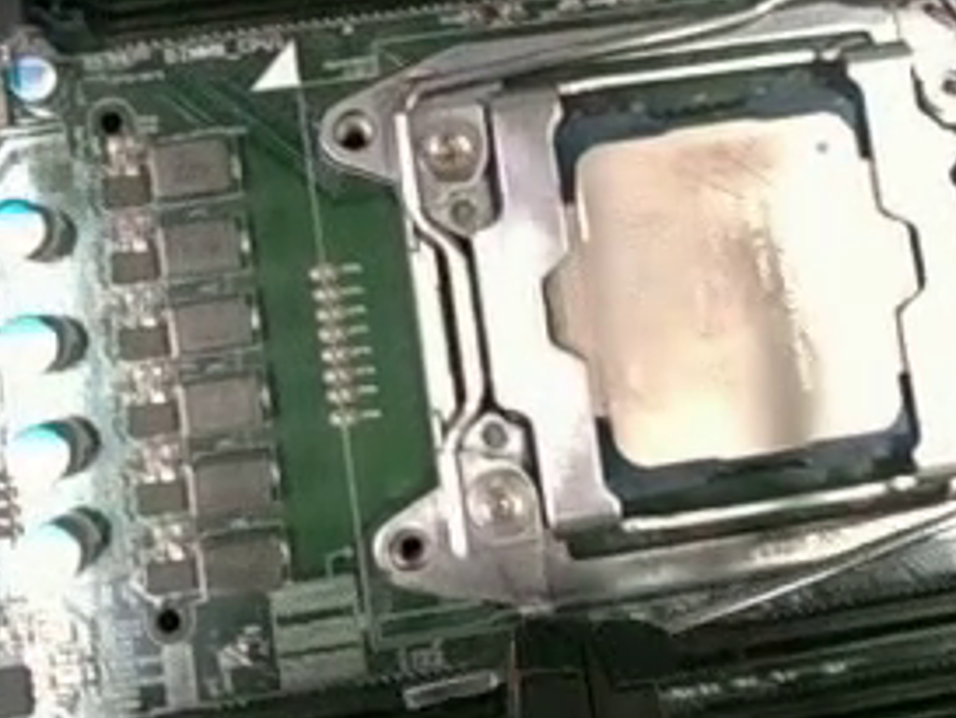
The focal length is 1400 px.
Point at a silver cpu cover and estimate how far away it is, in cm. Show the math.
Location: (719, 250)
Edges: (666, 25), (761, 574)
Apparent size = sqrt((761 - 666)^2 + (574 - 25)^2) = 557 px
Physical size: about 7.5 cm
Distance from the camera = focal length * physical size / apparent size = 1400 * 7.5 / 557 = 18.9 cm
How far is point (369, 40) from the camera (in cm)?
19.1
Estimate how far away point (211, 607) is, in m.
0.180
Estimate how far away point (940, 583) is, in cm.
18.6
